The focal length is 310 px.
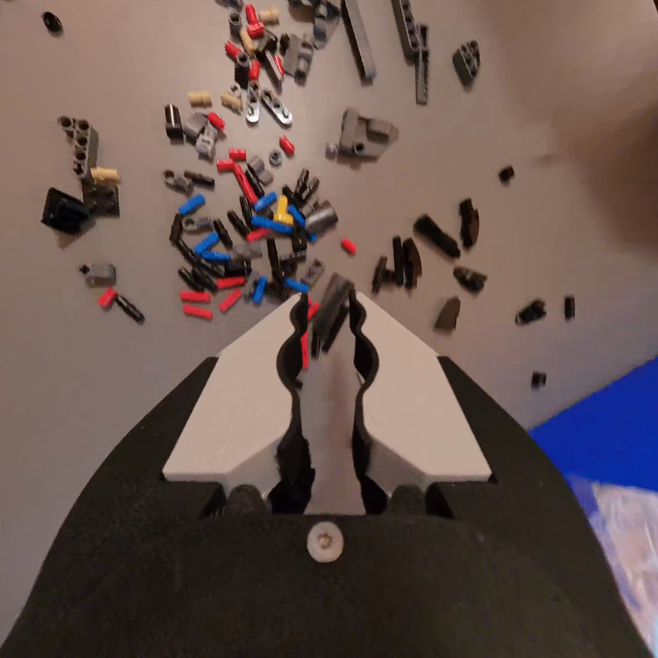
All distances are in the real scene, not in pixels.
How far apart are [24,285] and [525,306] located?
0.306 metres

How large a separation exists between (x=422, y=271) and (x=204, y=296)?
0.439 feet

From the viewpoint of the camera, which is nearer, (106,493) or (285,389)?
(106,493)

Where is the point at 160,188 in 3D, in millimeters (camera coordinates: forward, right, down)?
(177, -96, -80)

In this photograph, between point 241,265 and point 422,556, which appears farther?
point 241,265

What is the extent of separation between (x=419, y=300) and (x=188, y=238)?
0.147 meters

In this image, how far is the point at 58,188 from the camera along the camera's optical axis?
0.167 metres

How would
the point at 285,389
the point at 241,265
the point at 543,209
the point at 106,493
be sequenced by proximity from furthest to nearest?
the point at 543,209, the point at 241,265, the point at 285,389, the point at 106,493

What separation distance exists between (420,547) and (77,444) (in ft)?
0.639

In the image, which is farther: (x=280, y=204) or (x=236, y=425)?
(x=280, y=204)

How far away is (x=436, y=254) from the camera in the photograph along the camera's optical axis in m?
0.210

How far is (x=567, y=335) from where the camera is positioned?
0.230m

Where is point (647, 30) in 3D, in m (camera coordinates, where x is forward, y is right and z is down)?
(0.242, 0.249, -0.234)

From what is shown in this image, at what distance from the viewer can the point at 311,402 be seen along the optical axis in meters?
0.195

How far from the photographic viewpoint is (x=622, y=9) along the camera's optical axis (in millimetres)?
237

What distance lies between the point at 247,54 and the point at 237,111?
3.3cm

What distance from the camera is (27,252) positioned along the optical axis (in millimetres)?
165

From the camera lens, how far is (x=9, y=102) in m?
0.162

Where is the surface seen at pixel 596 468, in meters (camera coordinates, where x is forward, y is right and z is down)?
(0.158, 0.134, 0.070)

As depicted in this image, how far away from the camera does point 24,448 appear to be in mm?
165

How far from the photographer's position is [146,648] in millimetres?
40

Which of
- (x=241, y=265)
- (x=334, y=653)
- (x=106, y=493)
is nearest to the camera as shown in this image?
(x=334, y=653)

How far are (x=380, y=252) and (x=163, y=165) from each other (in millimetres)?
138
